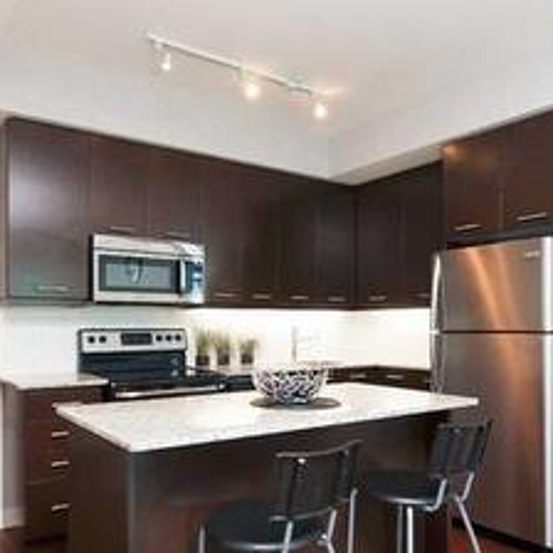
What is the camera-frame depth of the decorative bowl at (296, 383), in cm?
232.4
